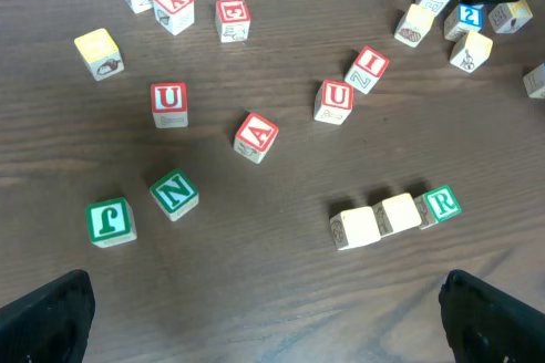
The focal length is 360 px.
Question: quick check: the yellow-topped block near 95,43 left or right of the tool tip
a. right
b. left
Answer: b

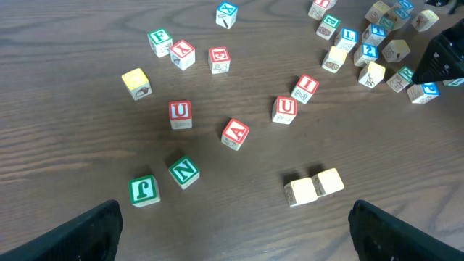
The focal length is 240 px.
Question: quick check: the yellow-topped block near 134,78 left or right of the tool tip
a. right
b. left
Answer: b

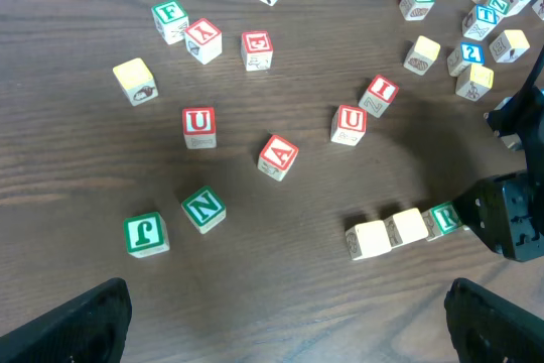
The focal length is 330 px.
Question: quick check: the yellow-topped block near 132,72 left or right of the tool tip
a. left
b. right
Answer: a

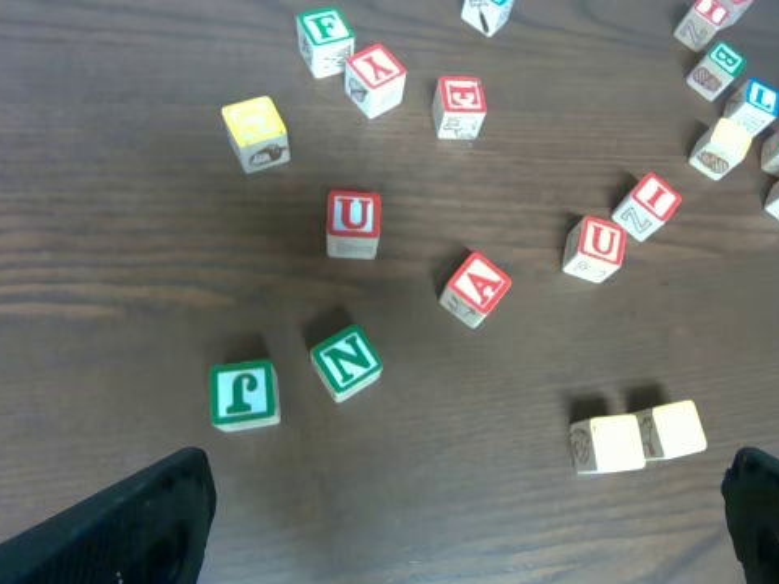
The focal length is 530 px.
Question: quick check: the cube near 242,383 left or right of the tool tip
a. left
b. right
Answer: a

